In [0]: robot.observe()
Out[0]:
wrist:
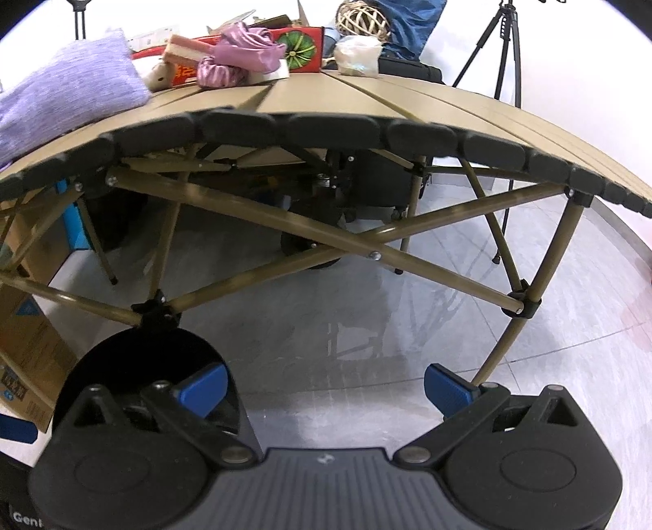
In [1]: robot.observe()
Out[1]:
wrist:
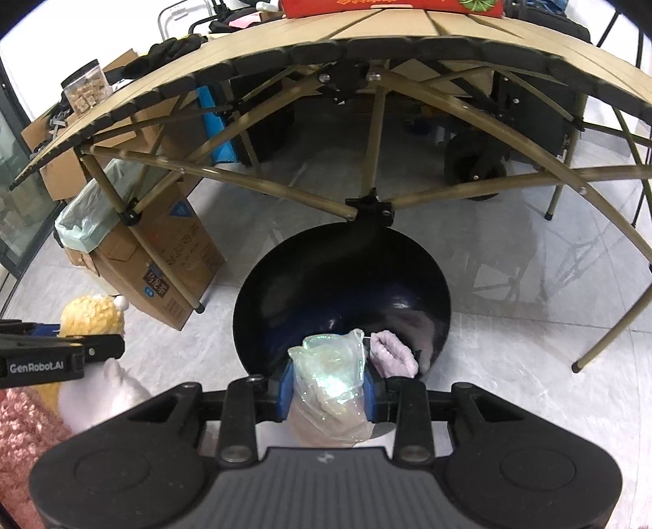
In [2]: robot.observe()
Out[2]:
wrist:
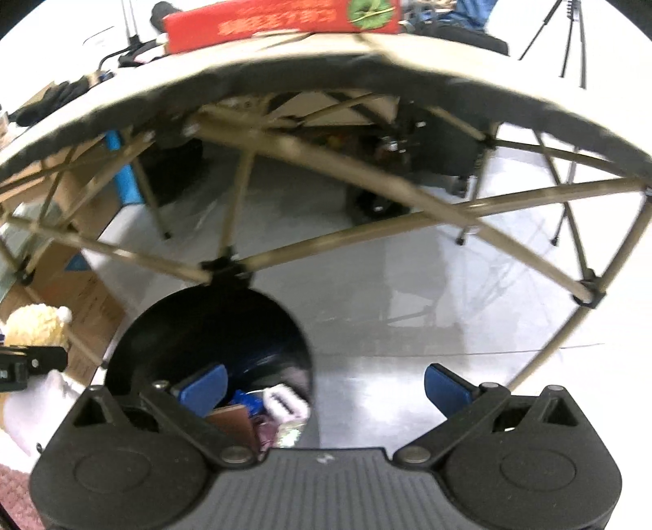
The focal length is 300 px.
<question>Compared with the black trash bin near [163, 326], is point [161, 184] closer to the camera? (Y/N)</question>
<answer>N</answer>
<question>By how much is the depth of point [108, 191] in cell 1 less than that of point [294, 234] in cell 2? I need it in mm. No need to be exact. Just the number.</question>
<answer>410</answer>
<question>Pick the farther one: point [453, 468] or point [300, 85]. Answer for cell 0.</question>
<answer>point [300, 85]</answer>
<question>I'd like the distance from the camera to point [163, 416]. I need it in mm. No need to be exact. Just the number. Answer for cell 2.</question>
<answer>67</answer>
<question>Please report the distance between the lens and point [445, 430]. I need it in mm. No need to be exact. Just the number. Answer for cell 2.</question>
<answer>65</answer>
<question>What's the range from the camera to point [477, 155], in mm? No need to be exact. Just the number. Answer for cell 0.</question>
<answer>91</answer>
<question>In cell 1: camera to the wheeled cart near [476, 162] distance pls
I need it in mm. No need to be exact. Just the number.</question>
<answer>625</answer>
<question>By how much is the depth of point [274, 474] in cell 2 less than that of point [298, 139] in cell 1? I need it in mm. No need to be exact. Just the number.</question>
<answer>999</answer>
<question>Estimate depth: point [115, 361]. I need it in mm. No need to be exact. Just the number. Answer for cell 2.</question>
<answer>250</answer>
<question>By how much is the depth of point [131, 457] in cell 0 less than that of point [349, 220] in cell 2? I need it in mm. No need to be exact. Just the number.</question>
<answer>761</answer>
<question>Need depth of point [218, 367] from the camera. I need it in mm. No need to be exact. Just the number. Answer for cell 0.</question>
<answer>119</answer>
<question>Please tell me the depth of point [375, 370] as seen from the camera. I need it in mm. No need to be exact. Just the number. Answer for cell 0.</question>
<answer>588</answer>
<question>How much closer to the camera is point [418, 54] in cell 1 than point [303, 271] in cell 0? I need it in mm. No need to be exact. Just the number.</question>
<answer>694</answer>
